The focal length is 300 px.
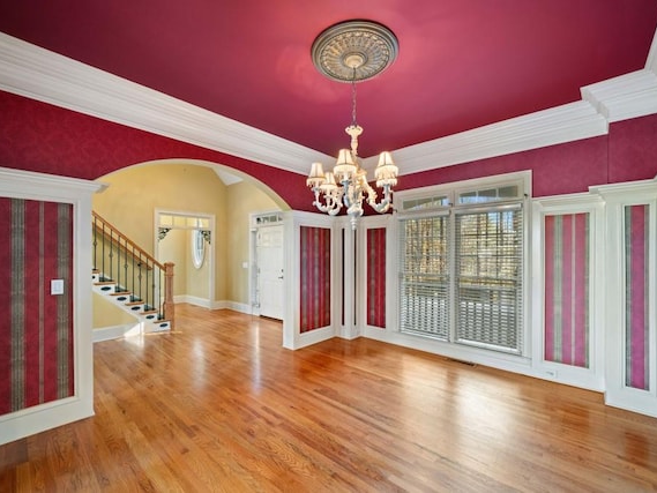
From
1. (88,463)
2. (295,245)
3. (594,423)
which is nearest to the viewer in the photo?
(88,463)

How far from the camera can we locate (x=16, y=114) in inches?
93.8

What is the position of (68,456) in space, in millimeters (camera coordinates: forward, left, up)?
(2195, 1876, -1517)

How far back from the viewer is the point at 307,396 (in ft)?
10.1

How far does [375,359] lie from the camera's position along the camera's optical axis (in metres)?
4.14

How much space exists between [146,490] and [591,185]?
4.70 metres

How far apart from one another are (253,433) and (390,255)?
127 inches

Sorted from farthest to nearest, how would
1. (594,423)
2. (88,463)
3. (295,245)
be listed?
(295,245) → (594,423) → (88,463)

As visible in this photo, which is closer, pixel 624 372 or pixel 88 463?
pixel 88 463

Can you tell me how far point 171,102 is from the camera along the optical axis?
3037 mm

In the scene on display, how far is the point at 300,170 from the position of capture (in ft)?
15.2

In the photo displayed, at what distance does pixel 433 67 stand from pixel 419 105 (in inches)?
26.2

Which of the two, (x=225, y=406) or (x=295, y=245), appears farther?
(x=295, y=245)

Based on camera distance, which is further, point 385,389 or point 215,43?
point 385,389

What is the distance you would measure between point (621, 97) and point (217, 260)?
7.65 m

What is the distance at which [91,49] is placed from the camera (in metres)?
2.31

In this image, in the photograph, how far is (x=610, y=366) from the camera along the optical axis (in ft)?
9.42

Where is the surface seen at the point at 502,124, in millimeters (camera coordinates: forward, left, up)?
(3610, -2090, 1467)

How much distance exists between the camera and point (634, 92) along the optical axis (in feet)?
8.92

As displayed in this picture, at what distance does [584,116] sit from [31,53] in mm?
5035

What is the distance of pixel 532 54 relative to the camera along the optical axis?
2375 millimetres

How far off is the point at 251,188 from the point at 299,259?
11.1 feet

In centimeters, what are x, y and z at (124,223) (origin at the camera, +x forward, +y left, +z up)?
(599, 403, 46)
